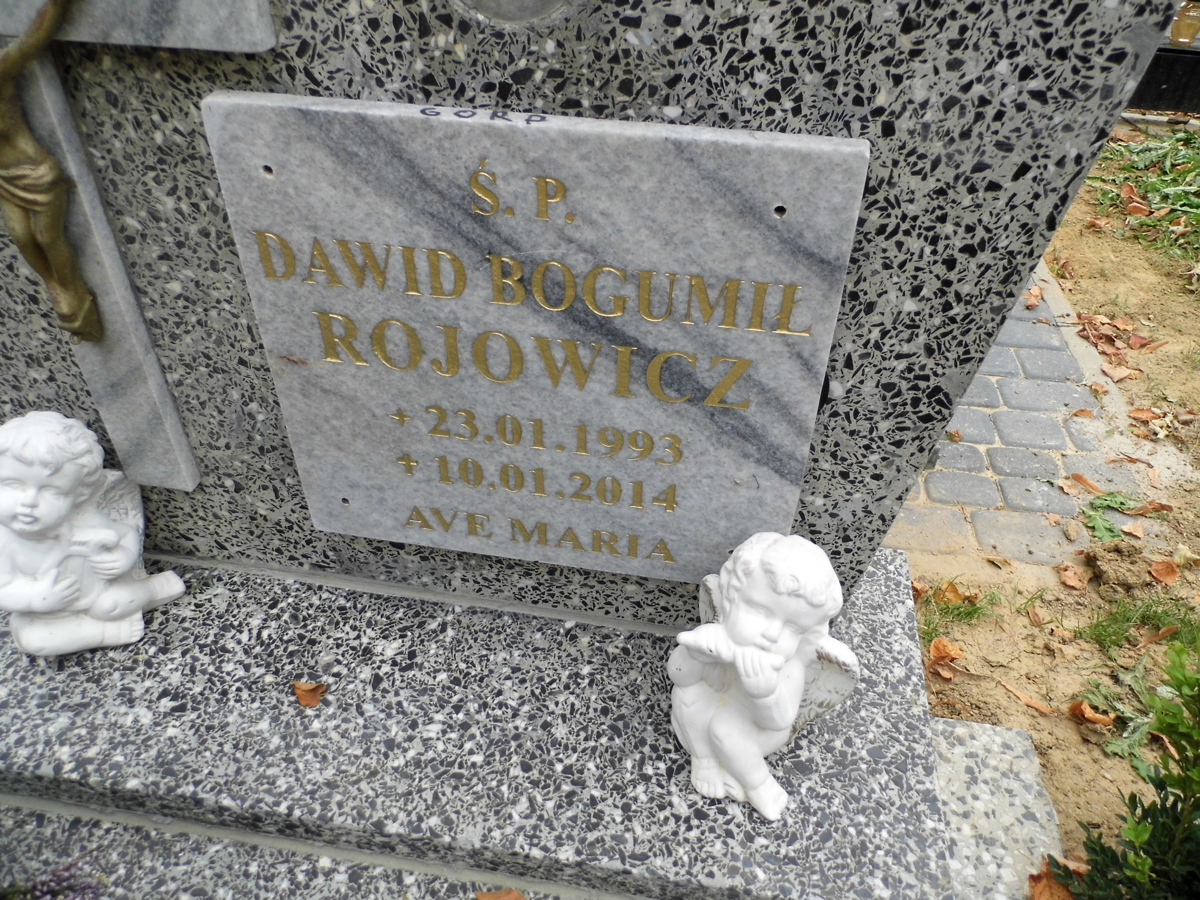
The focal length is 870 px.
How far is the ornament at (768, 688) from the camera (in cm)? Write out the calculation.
Opposite edges: (823, 549), (705, 795)
True size ≈ 21.8 cm
Size in the image = √((823 − 705)² + (795 − 549)²) = 273 px
Depth = focal length × true size ÷ size in the image = 870 × 21.8 ÷ 273 = 69.5 cm
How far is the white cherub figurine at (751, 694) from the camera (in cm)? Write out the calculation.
Opposite edges: (822, 549), (700, 792)
True size ≈ 21.7 cm
Size in the image = √((822 − 700)² + (792 − 549)²) = 272 px
Depth = focal length × true size ÷ size in the image = 870 × 21.7 ÷ 272 = 69.4 cm
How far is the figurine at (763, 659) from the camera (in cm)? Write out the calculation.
Opposite edges: (820, 547), (700, 793)
True size ≈ 21.8 cm
Size in the image = √((820 − 700)² + (793 − 547)²) = 274 px
Depth = focal length × true size ÷ size in the image = 870 × 21.8 ÷ 274 = 69.2 cm
